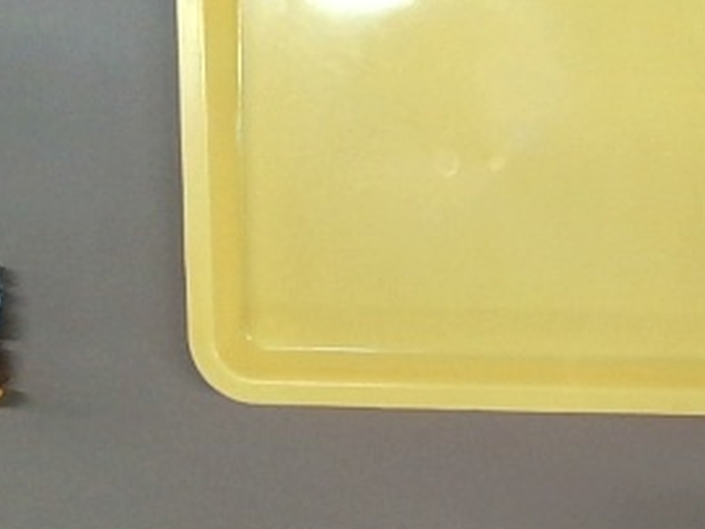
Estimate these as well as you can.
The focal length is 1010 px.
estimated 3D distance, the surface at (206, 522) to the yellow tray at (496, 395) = 0.195 meters
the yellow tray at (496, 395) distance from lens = 0.541 meters
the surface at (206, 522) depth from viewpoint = 0.609 meters
